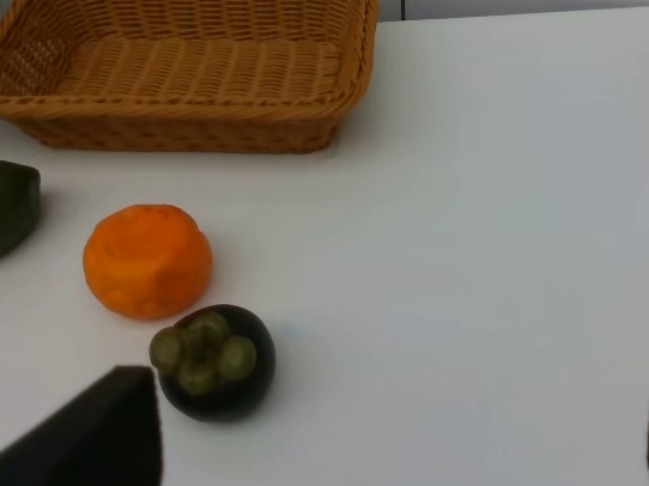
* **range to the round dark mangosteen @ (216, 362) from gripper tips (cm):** 27.5
